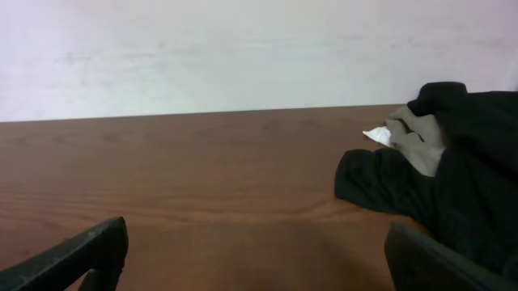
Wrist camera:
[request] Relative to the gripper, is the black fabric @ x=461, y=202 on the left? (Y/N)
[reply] N
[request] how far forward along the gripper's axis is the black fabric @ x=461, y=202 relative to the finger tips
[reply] 0.149 m ahead.
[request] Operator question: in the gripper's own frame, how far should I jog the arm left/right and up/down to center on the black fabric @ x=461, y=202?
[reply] It's 0.211 m right and 0.095 m down.
